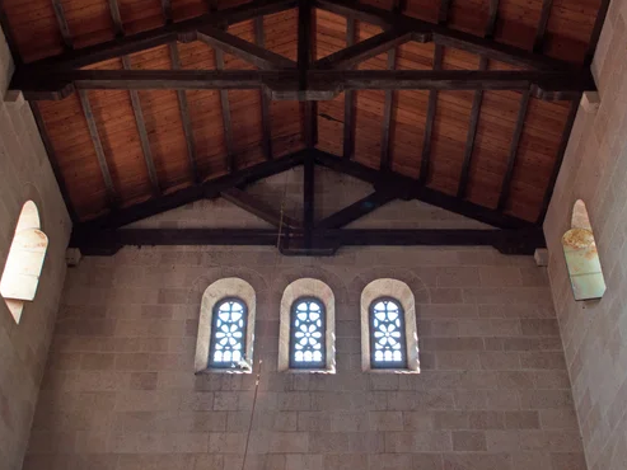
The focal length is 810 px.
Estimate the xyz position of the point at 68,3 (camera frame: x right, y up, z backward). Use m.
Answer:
(-2.62, 2.48, -8.67)

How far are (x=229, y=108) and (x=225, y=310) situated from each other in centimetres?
268

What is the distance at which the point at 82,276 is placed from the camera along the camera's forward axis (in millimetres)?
10585

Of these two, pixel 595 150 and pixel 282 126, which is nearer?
pixel 595 150

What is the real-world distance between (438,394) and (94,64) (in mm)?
5569

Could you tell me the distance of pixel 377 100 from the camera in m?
10.8

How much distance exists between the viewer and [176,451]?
914cm

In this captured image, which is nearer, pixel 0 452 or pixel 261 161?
pixel 0 452

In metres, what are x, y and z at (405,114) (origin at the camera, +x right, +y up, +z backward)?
(1.22, 1.60, -10.72)

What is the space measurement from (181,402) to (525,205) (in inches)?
205

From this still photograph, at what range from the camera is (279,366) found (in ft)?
32.3

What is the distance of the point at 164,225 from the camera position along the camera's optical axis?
1119 centimetres

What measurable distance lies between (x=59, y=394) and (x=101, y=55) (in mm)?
3988

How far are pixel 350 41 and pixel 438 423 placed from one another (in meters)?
4.87

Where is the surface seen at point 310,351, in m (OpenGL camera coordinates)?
(-0.03, -1.47, -10.19)

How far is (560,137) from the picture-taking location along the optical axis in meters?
9.77

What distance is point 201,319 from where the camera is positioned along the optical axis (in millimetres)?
10254

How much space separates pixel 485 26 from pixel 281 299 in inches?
164

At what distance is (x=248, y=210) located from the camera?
1124cm

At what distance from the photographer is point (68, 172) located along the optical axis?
1029cm

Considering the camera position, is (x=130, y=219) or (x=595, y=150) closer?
(x=595, y=150)
